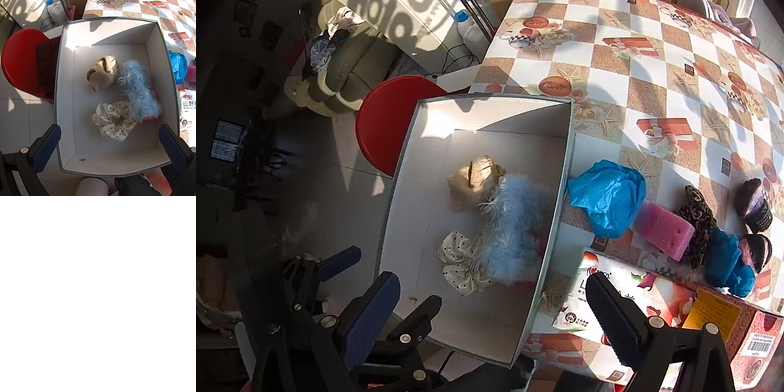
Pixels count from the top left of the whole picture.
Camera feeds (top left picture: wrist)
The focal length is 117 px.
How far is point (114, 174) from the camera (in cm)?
14.8
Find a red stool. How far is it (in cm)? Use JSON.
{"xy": [17, 65], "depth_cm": 37.7}
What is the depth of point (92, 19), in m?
0.203
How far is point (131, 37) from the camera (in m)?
0.267
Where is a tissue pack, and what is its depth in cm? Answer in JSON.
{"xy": [188, 110], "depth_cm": 20.2}
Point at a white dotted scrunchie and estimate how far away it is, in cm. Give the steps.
Position in the image: (114, 121)
Edges: (105, 103), (127, 136)
Span in pixels = √((127 − 105)² + (136 − 103)²) = 40 px
Actual span ≈ 8.1 cm
Distance from the camera = focal length × actual span / span in pixels = 117 × 8.1 / 40 = 23.7 cm
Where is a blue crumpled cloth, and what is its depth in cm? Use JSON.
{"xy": [178, 67], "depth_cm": 23.2}
